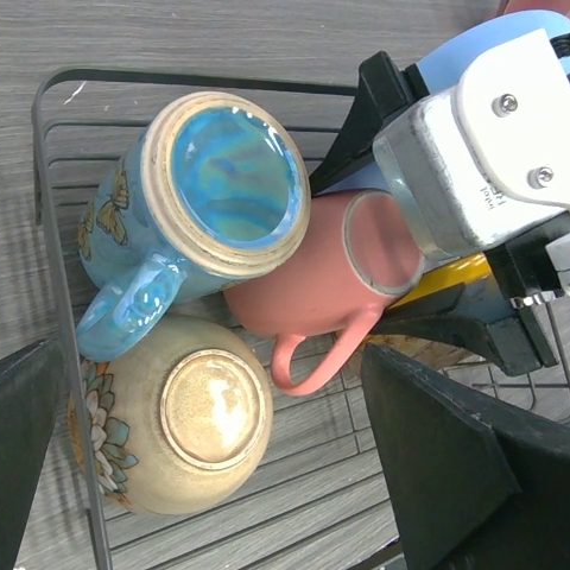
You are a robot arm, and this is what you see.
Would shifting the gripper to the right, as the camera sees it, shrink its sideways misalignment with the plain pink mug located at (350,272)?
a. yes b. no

a

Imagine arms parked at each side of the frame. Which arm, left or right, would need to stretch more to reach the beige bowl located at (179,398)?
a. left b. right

b

